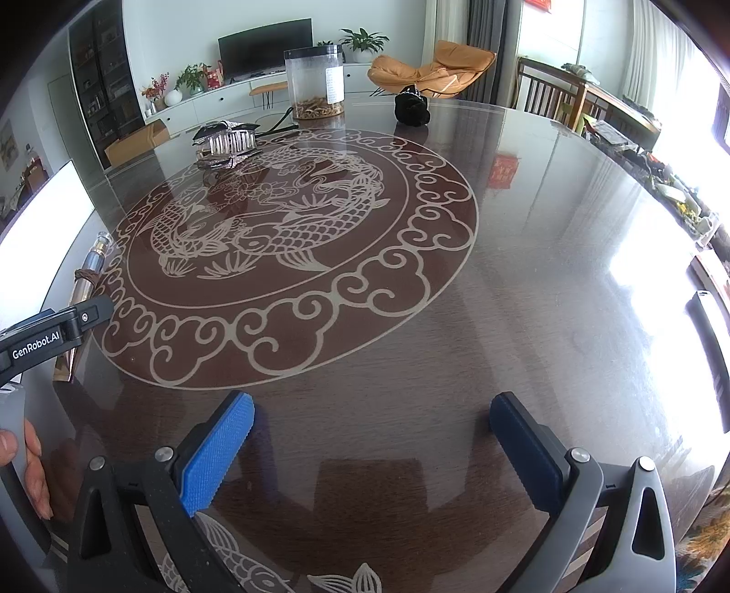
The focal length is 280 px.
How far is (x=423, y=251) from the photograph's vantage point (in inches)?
6.72

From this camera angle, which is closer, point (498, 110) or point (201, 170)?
point (201, 170)

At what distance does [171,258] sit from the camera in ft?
0.577

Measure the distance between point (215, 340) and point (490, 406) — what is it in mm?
141

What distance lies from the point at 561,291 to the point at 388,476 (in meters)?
0.153

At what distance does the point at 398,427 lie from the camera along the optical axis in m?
0.112

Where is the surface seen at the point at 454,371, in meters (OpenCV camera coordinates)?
(0.040, 0.028, 0.126)

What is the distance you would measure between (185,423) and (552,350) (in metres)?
0.195

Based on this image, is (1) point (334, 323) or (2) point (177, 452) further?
(1) point (334, 323)

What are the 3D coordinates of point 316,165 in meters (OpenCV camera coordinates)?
(-0.050, -0.142, 0.244)

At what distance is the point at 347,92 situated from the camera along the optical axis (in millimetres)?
2103

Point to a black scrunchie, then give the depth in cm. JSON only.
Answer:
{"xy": [411, 108], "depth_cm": 29.3}

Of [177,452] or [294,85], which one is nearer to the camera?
[177,452]

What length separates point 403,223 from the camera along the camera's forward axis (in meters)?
0.187

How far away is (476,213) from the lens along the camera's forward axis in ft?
0.645

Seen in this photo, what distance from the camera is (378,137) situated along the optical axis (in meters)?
0.288

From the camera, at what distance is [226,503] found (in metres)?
0.089

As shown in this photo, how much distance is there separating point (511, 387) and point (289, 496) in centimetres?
11.1

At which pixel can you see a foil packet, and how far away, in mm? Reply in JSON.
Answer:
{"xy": [225, 143], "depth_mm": 222}
